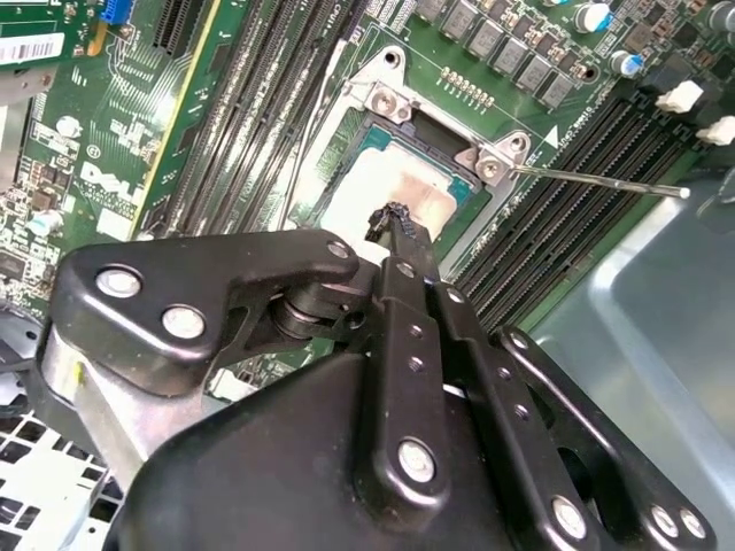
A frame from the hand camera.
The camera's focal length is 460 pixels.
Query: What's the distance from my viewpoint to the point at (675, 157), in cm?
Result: 17.1 centimetres.
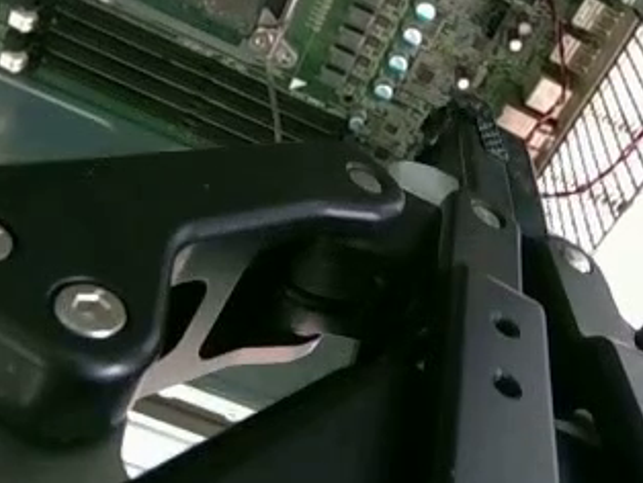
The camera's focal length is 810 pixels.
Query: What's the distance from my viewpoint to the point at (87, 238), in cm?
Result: 8.5 centimetres.
